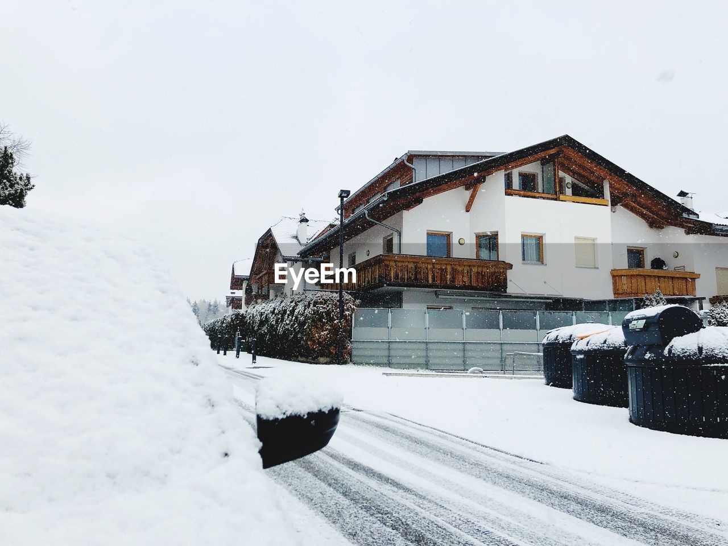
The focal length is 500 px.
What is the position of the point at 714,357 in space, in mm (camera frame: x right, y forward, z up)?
(4405, 6277, -1061)

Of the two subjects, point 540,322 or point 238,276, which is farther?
point 238,276

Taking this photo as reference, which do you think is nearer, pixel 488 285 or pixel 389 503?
pixel 389 503

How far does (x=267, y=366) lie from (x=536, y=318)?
421 inches

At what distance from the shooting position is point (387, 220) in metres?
23.7

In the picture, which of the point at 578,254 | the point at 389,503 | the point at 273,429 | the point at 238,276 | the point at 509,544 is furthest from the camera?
the point at 238,276

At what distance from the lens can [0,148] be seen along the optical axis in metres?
20.2

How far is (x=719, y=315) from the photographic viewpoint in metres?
18.5

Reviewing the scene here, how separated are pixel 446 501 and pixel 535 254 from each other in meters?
21.2

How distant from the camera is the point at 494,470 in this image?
201 inches

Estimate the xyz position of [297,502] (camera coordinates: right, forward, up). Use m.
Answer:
(-0.52, 3.91, -1.79)

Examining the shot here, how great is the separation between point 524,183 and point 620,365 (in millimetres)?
17425

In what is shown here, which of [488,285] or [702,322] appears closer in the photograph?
[702,322]

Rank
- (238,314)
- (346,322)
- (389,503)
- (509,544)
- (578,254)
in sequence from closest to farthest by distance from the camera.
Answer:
1. (509,544)
2. (389,503)
3. (346,322)
4. (578,254)
5. (238,314)

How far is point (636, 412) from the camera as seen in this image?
7227mm

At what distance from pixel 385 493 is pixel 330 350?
1506 cm

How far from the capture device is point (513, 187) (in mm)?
24297

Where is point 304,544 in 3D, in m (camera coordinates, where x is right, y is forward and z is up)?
(-0.37, 3.09, -1.68)

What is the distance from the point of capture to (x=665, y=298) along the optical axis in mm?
24406

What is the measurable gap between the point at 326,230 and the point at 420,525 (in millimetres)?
32714

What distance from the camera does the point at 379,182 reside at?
27.8 metres

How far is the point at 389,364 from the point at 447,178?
8590mm

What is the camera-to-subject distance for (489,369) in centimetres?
1948
